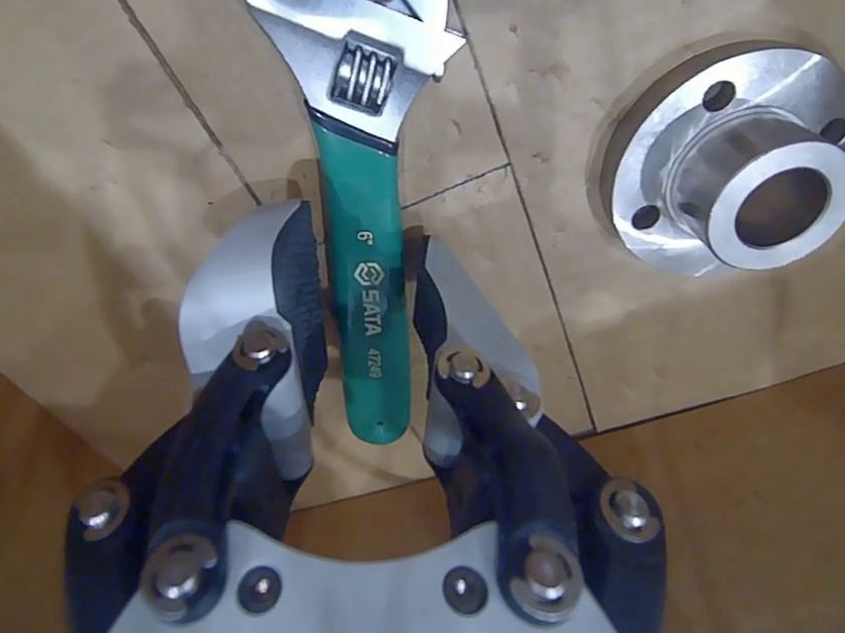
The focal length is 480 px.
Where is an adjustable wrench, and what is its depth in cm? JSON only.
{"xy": [356, 115], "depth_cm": 10.8}
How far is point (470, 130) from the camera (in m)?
0.113
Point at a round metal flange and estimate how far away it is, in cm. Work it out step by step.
Position in the image: (735, 160)
Endpoints: (717, 45), (736, 269)
Span in the image = sqrt((736 - 717)**2 + (269 - 45)**2) = 225 px
True span ~ 4.8 cm
Distance from the camera = focal length * true span / span in the image = 480 * 4.8 / 225 = 10.2 cm
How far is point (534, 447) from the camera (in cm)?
7.8
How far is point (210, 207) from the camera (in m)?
0.128
